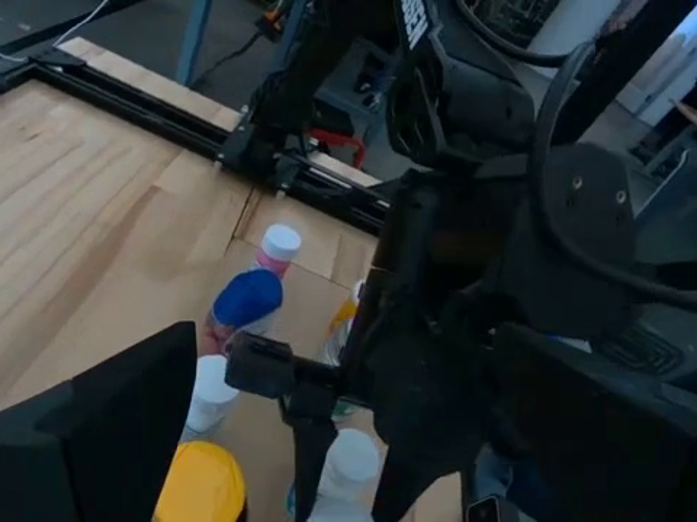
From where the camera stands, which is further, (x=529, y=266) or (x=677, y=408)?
(x=529, y=266)

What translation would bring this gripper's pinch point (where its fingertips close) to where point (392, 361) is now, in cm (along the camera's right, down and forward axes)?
(2.1, 2.9, 12.4)

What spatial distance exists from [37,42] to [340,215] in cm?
254.5

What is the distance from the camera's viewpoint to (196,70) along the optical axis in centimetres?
283.0

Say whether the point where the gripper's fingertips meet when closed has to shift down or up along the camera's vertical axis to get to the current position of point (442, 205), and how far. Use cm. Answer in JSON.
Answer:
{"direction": "up", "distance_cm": 4.9}

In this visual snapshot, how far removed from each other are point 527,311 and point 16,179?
23.38 inches

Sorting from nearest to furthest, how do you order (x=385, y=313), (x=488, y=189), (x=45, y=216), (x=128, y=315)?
(x=488, y=189) → (x=385, y=313) → (x=128, y=315) → (x=45, y=216)

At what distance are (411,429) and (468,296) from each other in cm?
6.7

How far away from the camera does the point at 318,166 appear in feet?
2.639

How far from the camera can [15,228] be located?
48.6 centimetres

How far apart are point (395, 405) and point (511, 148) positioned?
0.153m

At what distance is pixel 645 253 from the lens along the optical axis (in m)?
1.042

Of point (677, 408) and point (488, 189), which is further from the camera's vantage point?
point (488, 189)

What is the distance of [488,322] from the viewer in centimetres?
20.4

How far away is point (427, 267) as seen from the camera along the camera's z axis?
9.81 inches

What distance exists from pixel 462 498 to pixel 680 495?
0.504 m

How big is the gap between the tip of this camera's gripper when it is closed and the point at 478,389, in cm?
11.7

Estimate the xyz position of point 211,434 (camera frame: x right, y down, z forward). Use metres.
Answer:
(-0.107, 0.135, 0.356)

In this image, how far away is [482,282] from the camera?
20.5 cm

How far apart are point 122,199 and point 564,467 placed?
2.019 feet

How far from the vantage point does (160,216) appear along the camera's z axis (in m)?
0.601

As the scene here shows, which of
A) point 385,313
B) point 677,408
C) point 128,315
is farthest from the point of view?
point 128,315

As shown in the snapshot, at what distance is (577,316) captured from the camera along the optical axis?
19.7cm

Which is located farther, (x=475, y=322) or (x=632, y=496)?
(x=475, y=322)

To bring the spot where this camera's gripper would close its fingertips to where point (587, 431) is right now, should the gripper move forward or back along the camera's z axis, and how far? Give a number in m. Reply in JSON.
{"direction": "back", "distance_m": 0.030}

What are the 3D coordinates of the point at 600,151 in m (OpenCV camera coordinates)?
(0.101, -0.044, 0.198)

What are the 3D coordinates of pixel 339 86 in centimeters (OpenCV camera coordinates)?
(-6.0, -102.3, 276.3)
